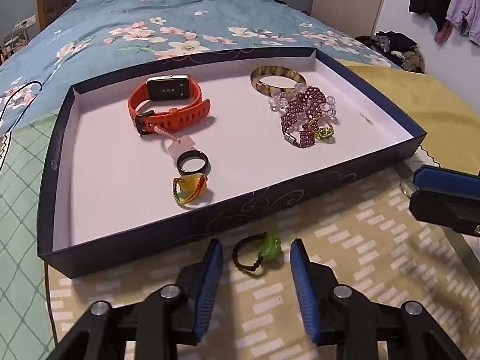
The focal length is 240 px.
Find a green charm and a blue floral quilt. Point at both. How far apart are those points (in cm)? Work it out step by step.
Green charm: at (269, 247), depth ≈ 12.6 cm
Blue floral quilt: at (106, 35), depth ≈ 46.4 cm
Difference in the image plane ≈ 59.6 cm
Depth difference = 46.4 − 12.6 = 33.8 cm
Total distance = √(difference in the image plane² + depth difference²) = √(59.6² + 33.8²) = 68.5 cm
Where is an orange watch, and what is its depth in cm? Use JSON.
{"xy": [162, 87], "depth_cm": 19.8}
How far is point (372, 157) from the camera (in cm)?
15.3
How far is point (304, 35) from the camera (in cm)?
72.8
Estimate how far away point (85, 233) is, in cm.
12.1
